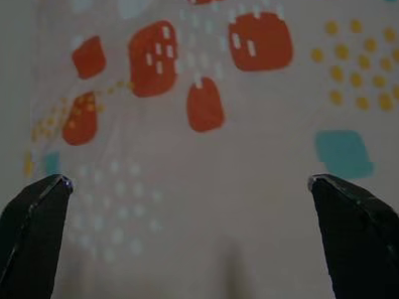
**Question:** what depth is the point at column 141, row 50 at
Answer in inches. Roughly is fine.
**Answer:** 10 inches.

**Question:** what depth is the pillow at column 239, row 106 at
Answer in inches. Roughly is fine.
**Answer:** 9 inches.

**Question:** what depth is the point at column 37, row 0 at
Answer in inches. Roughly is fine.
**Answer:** 13 inches.

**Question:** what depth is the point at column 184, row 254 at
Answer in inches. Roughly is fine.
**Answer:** 8 inches.

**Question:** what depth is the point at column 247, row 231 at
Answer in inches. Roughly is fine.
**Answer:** 8 inches.

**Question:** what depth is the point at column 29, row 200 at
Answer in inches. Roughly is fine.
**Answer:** 3 inches.

